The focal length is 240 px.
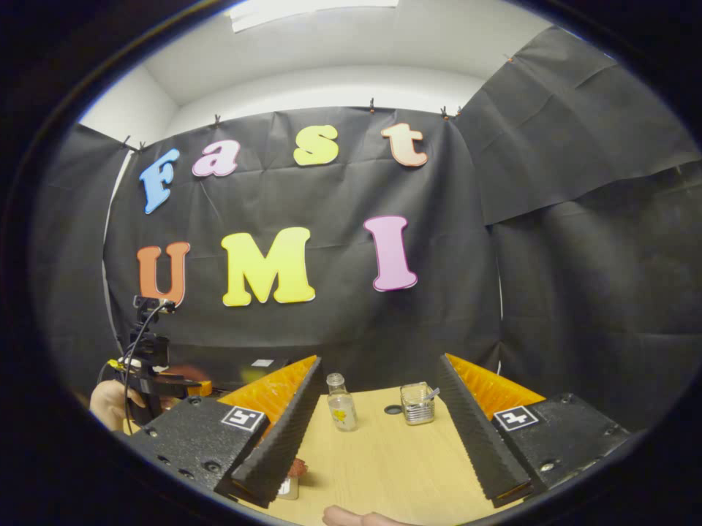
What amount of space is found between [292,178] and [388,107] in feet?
2.593

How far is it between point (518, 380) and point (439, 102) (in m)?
1.812

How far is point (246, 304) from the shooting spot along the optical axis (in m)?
0.809

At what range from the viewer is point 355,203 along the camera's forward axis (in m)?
0.922

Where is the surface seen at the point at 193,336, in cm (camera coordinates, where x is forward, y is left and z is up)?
(74.3, 64.1, -32.1)

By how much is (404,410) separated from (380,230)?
702mm

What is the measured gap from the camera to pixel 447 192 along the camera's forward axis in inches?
37.00

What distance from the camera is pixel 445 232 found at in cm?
90.2

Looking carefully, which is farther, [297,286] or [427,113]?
[427,113]

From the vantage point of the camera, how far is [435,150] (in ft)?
3.226

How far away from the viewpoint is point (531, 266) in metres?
0.652

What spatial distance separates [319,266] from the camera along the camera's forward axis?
86.2 centimetres

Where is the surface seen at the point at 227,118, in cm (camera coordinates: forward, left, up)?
(97.0, 75.2, 94.1)

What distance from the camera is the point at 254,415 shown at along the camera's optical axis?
65mm

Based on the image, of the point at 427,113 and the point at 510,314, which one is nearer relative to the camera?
the point at 510,314

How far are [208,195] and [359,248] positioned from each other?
0.720 m
